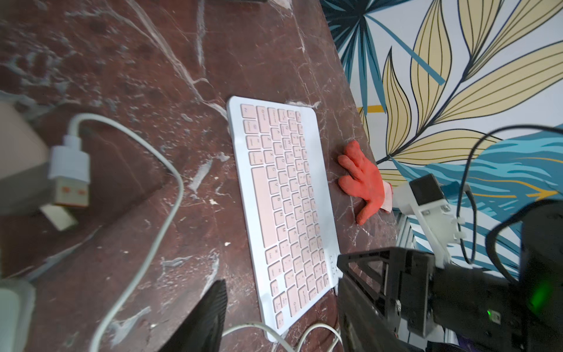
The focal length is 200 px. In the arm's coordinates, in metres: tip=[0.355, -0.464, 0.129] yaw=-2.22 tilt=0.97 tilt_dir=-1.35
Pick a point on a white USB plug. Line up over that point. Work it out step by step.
White USB plug: at (70, 164)
Spot straight below the gripper: (196, 257)
Error right in the picture ≈ -0.084 m
Error up in the picture ≈ 0.058 m
Picture right, in the arm's axes = (cos(yaw), sin(yaw)) = (cos(-2.22), sin(-2.22)) = (-0.605, -0.797)
Picture up, in the arm's axes = (-sin(yaw), cos(yaw)) = (0.797, -0.605)
Move = error right × picture right + error up × picture up = -0.084 × (-0.605, -0.797) + 0.058 × (0.797, -0.605) = (0.097, 0.032) m
Goal = tip + move = (0.355, -0.464) + (0.097, 0.032) = (0.452, -0.432) m
Length of the move = √(0.097² + 0.032²) = 0.102 m
Lined up before the move (within 0.02 m)? 0.102 ≥ 0.02, so no
